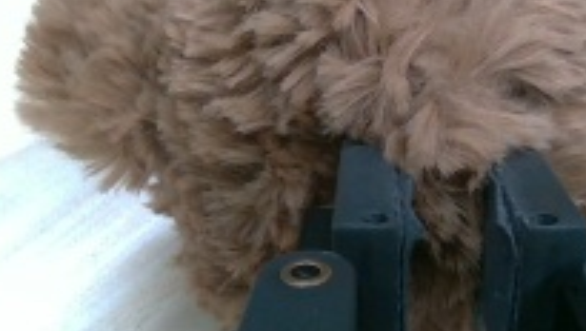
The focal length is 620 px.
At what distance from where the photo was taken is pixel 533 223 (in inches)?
2.96

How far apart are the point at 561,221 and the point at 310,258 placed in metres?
0.032

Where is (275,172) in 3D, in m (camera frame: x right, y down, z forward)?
(-0.002, 0.001, 0.107)

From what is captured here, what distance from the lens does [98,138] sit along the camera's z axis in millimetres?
132

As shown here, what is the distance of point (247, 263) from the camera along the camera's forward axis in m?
0.119

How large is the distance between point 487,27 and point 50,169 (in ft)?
0.532

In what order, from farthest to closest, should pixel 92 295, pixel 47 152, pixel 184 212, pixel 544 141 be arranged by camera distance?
pixel 47 152
pixel 92 295
pixel 184 212
pixel 544 141

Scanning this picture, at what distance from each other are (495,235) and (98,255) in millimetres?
145

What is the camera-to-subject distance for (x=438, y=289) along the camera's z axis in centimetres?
9.7

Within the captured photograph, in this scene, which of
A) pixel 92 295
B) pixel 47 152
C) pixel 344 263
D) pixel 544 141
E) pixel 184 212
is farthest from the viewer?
pixel 47 152

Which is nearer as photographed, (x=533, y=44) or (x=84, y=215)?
(x=533, y=44)

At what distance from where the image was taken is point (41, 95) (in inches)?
5.35

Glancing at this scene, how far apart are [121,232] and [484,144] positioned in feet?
0.458

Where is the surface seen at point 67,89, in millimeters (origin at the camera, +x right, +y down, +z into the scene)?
(-45, -16, 133)

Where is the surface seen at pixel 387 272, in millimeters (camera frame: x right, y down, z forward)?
(12, 14, 78)

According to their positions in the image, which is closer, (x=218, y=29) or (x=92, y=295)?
(x=218, y=29)

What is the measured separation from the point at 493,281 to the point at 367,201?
0.069 feet

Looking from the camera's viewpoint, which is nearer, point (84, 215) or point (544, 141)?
point (544, 141)

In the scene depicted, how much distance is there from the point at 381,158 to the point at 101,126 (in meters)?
0.064

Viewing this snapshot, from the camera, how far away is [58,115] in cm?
13.4

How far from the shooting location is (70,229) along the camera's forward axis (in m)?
0.202

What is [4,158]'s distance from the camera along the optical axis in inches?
8.41

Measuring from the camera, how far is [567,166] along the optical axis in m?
0.096
